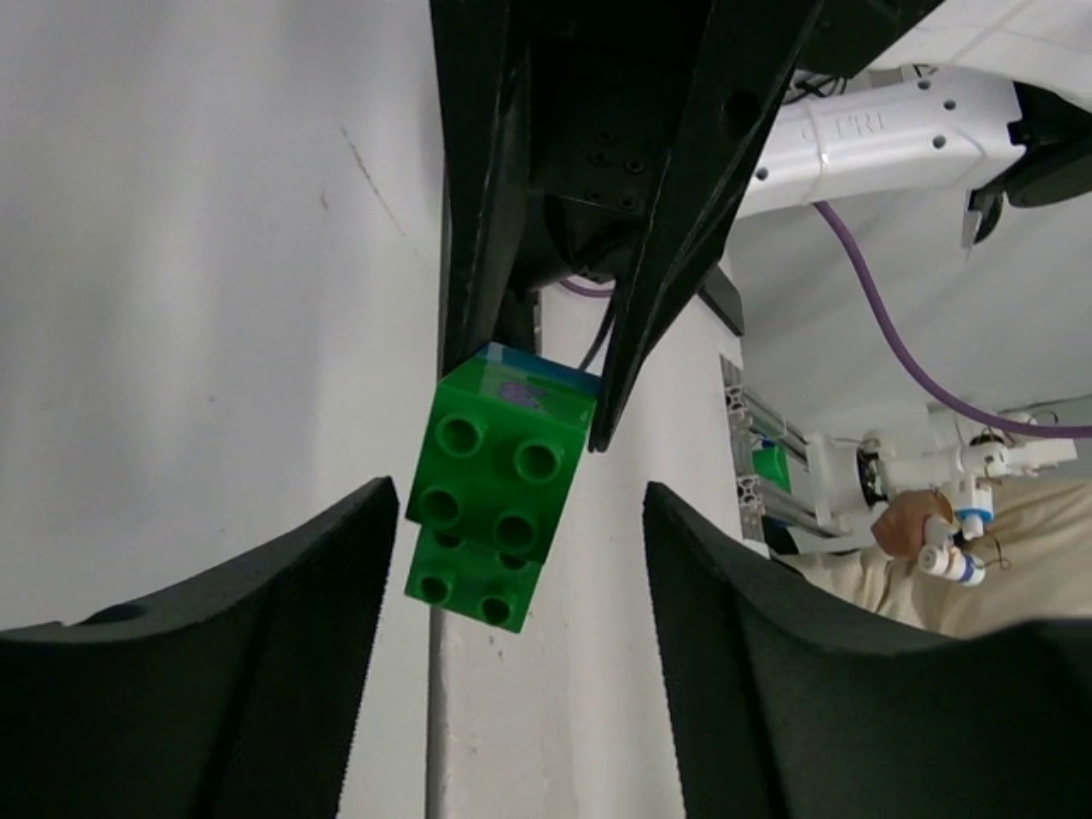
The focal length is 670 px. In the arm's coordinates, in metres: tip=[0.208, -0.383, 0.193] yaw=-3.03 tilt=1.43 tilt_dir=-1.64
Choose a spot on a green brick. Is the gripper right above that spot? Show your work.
Green brick: pixel (483, 584)
Going straight down, the gripper lands at: (146, 585)
Error right in the image ≈ -0.005 m, after correcting for the viewing angle (in raw pixels, the point is right of the landing spot)
Error up in the image ≈ -0.021 m
Image right, in the arm's axes = (cos(yaw), sin(yaw)) = (cos(-3.03), sin(-3.03)) = (-0.994, -0.111)
Image up, in the arm's axes = (-sin(yaw), cos(yaw)) = (0.111, -0.994)
Move = error right × image right + error up × image up = -0.005 × (-0.994, -0.111) + (-0.021) × (0.111, -0.994) = (0.003, 0.021) m
Target = tip + move = (0.208, -0.383) + (0.003, 0.021) = (0.211, -0.362) m
Length of the move = √(0.003² + 0.021²) = 0.021 m
Lined up (within 0.02 m)? 0.021 ≥ 0.02, so no
